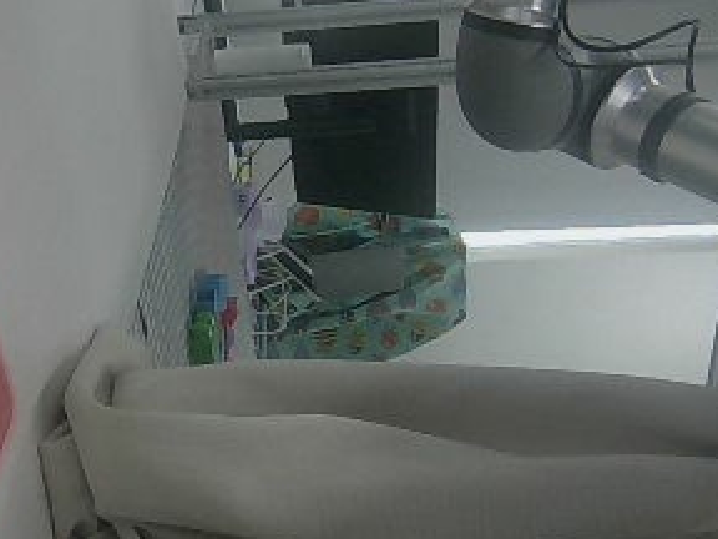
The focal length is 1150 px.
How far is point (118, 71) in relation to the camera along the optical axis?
1.242 metres

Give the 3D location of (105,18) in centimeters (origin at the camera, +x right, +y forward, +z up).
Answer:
(-26.6, 120.1, 26.4)

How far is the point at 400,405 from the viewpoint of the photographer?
0.982 metres

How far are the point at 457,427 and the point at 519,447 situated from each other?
53 mm

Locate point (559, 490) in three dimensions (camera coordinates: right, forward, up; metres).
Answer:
(0.157, 0.925, -0.175)

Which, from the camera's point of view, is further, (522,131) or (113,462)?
(522,131)

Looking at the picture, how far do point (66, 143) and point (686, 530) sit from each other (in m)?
0.622

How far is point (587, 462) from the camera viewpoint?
94.5 cm

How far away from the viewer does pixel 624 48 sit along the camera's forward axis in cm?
121.9

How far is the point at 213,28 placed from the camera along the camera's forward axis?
76.23 inches

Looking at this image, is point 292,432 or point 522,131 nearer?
point 292,432

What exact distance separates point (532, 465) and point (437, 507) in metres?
0.088

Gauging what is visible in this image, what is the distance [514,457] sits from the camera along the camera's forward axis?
950mm

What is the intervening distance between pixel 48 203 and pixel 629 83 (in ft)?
1.935

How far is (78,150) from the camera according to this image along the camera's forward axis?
1062 mm

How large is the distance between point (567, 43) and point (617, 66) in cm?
5.7

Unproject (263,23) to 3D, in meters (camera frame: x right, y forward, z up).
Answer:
(-0.158, 1.897, 0.402)

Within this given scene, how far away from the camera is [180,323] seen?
5.090 ft

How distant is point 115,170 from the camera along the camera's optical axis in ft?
3.959

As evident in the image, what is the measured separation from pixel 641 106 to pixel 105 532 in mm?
664
